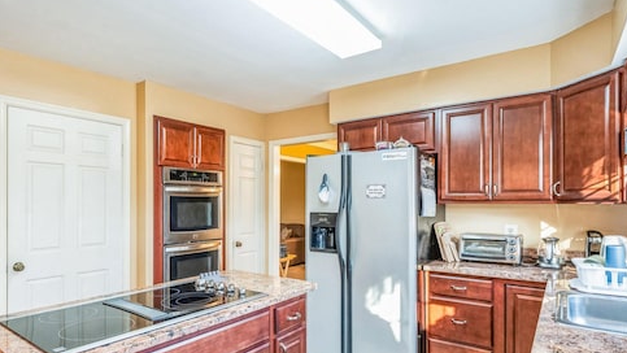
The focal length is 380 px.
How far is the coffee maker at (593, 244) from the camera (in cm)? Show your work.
Edge pixels: (594, 229), (594, 255)
True span ≈ 18.2 cm
Span in pixels = 255 − 229 = 26 px
Distance from the camera = focal length × true span ÷ span in pixels = 380 × 18.2 ÷ 26 = 266.0 cm
